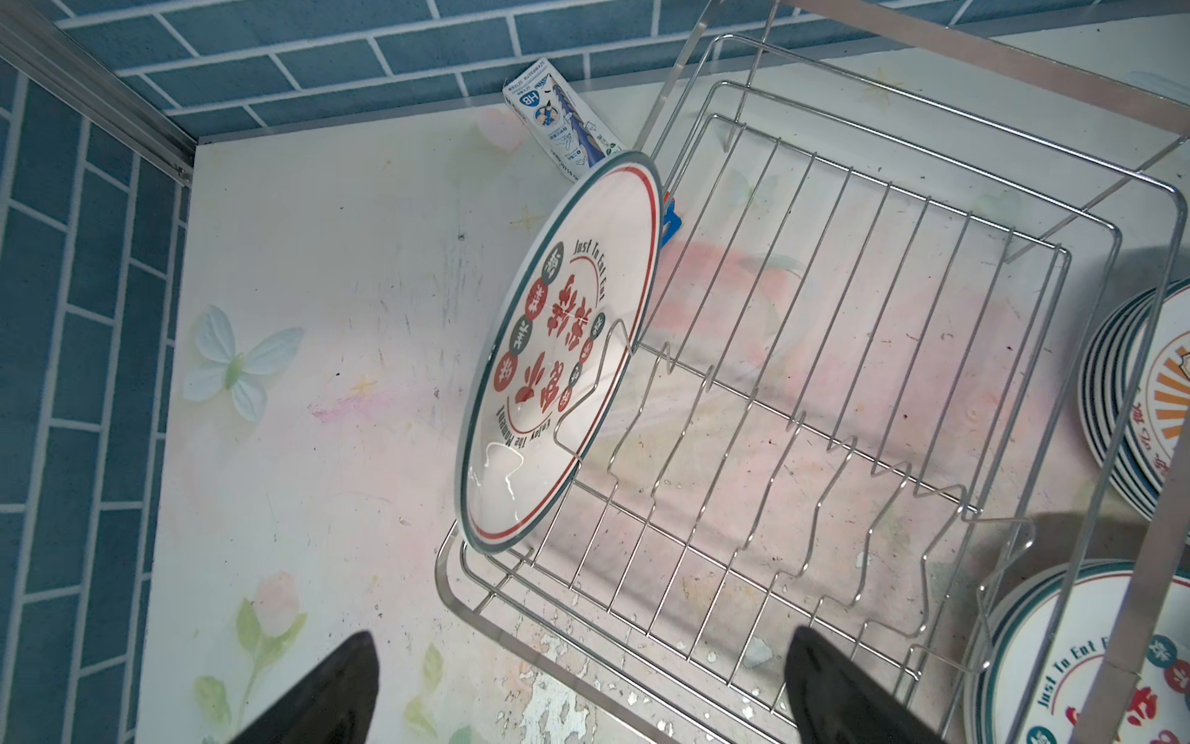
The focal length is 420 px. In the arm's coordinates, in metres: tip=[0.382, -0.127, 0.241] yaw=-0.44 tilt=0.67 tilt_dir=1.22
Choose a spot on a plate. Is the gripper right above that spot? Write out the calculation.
Plate: at (572, 311)
Going straight down, the gripper lands at: (593, 541)
Error right in the picture ≈ -0.006 m
Error up in the picture ≈ 0.111 m
Picture right, in the arm's axes = (cos(yaw), sin(yaw)) = (cos(-0.44), sin(-0.44)) = (0.905, -0.426)
Picture up, in the arm's axes = (-sin(yaw), cos(yaw)) = (0.426, 0.905)
Move = error right × picture right + error up × picture up = -0.006 × (0.905, -0.426) + 0.111 × (0.426, 0.905) = (0.042, 0.103) m
Target = tip + move = (0.382, -0.127) + (0.042, 0.103) = (0.424, -0.024) m
Distance to move = √(0.042² + 0.103²) = 0.111 m
Lined up (within 0.02 m)? 0.111 ≥ 0.02, so no
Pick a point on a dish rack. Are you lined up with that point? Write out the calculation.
Dish rack: at (812, 471)
Going straight down, the gripper lands at: (593, 541)
Error right in the picture ≈ 0.166 m
Error up in the picture ≈ 0.048 m
Picture right, in the arm's axes = (cos(yaw), sin(yaw)) = (cos(-0.44), sin(-0.44)) = (0.905, -0.426)
Picture up, in the arm's axes = (-sin(yaw), cos(yaw)) = (0.426, 0.905)
Move = error right × picture right + error up × picture up = 0.166 × (0.905, -0.426) + 0.048 × (0.426, 0.905) = (0.171, -0.027) m
Target = tip + move = (0.382, -0.127) + (0.171, -0.027) = (0.553, -0.154) m
Distance to move = √(0.171² + (-0.027)²) = 0.173 m
Lined up (within 0.02 m)? 0.173 ≥ 0.02, so no
